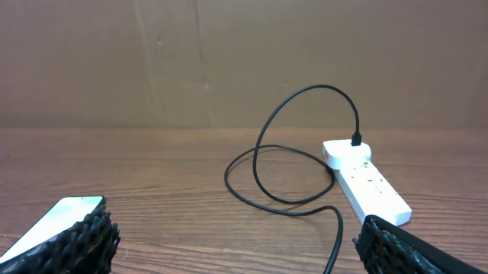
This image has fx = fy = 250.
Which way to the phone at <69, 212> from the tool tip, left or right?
Left
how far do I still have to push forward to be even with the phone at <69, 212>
21.5 cm
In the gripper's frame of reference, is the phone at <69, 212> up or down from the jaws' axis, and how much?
Down 18.9 cm
